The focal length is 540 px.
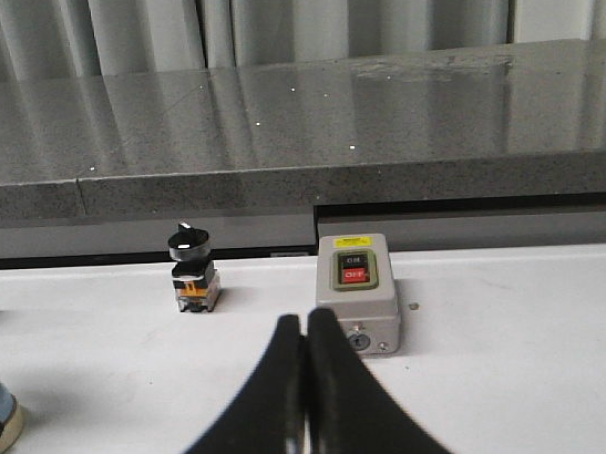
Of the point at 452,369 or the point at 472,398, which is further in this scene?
the point at 452,369

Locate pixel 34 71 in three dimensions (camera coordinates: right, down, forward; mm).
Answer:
(-552, -321, 1119)

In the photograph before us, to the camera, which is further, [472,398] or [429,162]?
[429,162]

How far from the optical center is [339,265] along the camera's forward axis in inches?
16.52

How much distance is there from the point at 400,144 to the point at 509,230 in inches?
5.19

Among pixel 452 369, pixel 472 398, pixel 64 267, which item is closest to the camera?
pixel 472 398

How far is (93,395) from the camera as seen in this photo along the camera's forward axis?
392mm

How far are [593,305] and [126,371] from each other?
0.362 m

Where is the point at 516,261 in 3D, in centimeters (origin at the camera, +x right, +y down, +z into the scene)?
(19.5, 3.2, 50.2)

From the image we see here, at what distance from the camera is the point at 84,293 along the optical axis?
0.516 meters

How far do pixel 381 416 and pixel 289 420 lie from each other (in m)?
0.012

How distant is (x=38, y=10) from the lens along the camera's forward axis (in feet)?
3.529

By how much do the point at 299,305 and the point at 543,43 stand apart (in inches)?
31.60

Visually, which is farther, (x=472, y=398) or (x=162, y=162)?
(x=162, y=162)

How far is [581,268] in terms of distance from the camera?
48.4 centimetres

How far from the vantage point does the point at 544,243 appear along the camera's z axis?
0.525 metres

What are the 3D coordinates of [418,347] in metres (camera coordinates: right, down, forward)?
(0.085, 0.088, 0.407)

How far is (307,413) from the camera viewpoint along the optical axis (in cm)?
8.9

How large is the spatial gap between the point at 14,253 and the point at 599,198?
0.576 meters

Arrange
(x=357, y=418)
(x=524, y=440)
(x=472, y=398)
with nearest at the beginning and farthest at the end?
(x=357, y=418) → (x=524, y=440) → (x=472, y=398)

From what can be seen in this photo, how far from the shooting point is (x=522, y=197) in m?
0.506

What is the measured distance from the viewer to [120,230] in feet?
1.814
